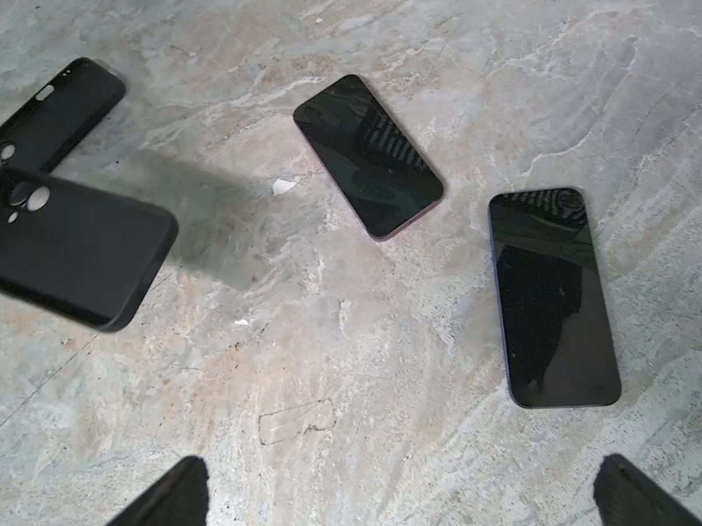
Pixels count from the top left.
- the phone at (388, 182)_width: 69 mm
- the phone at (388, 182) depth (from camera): 322 mm
